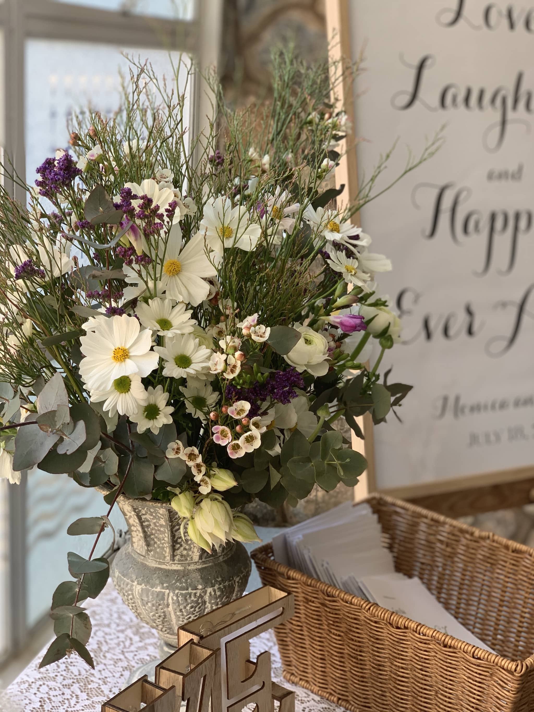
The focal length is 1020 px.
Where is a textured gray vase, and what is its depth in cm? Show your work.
Pixel: (172, 569)
Edges: (118, 503), (223, 604)
Span in pixels = sqrt((223 - 118)^2 + (604 - 503)^2) = 146 px
Real span: about 16.1 cm
Depth = focal length * real span / span in pixels = 1020 * 16.1 / 146 = 112.5 cm
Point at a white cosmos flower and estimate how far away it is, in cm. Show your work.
Pixel: (184, 268)
Edges: (175, 224), (194, 306)
Span in pixels = sqrt((194 - 175)^2 + (306 - 224)^2) = 84 px
Real span: about 8.1 cm
Depth = focal length * real span / span in pixels = 1020 * 8.1 / 84 = 98.4 cm
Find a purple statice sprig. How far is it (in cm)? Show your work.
Pixel: (268, 390)
Edges: (228, 399), (303, 380)
Span in pixels = sqrt((303 - 228)^2 + (399 - 380)^2) = 77 px
Real span: about 7.5 cm
Depth = focal length * real span / span in pixels = 1020 * 7.5 / 77 = 99.4 cm
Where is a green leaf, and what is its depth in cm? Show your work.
Pixel: (32, 446)
Edges: (14, 469), (43, 432)
Span in pixels = sqrt((43 - 14)^2 + (469 - 432)^2) = 47 px
Real span: about 4.5 cm
Depth = focal length * real span / span in pixels = 1020 * 4.5 / 47 = 97.7 cm
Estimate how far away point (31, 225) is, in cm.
103.3
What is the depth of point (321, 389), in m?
1.127
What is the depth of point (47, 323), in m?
1.035
